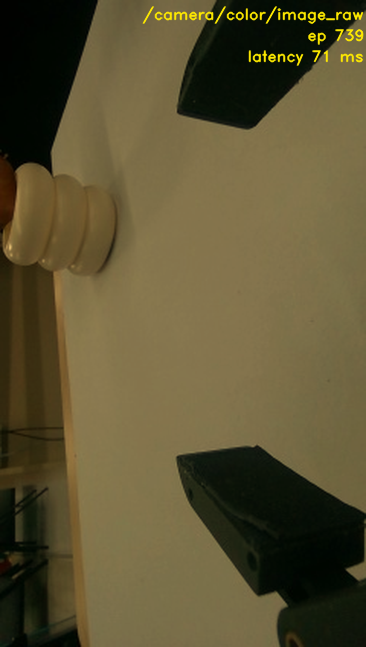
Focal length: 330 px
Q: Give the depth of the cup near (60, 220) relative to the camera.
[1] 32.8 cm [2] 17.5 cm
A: 1
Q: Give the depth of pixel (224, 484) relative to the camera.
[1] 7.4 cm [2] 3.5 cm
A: 1
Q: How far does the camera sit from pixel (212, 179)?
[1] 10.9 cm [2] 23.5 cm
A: 2
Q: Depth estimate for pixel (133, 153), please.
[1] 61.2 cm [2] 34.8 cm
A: 2
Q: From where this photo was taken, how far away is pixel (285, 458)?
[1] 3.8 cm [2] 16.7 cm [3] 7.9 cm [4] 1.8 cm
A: 2
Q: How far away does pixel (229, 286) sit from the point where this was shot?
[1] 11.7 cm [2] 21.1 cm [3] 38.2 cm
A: 2
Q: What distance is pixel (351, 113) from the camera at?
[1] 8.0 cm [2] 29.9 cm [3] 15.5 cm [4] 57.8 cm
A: 3
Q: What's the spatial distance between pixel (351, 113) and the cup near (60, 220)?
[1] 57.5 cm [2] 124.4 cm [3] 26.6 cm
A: 3
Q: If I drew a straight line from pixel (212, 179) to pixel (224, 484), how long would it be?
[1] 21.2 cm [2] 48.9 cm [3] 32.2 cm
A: 1
